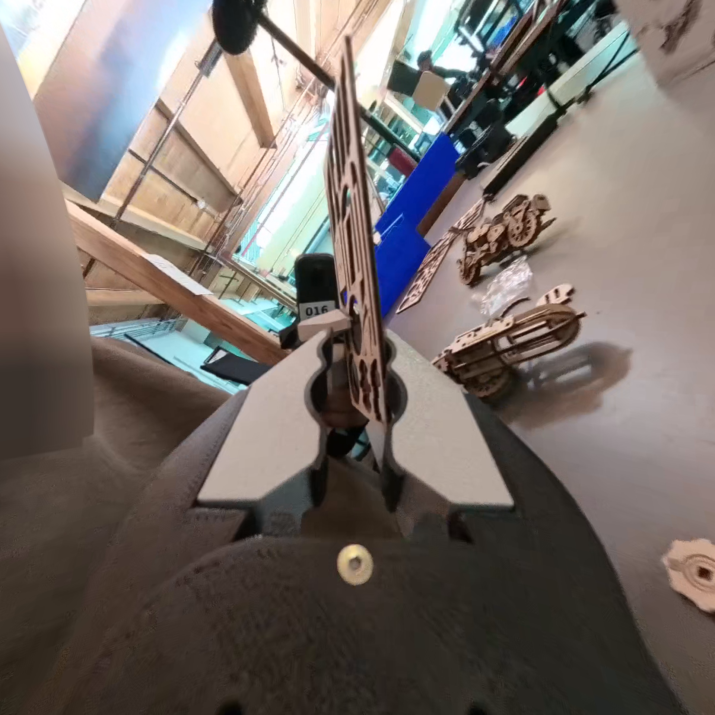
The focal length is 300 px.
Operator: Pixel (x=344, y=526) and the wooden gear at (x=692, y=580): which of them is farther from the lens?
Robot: Pixel (x=344, y=526) is farther.
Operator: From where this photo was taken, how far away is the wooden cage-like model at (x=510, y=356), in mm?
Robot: Its depth is about 207 millimeters.
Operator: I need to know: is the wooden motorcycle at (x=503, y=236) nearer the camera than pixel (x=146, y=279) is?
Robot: Yes
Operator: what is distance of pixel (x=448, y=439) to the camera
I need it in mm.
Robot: 77 millimeters from the camera.
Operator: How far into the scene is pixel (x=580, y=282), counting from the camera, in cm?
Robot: Maybe 22.2 centimeters.
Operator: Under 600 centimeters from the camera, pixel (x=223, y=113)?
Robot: Yes
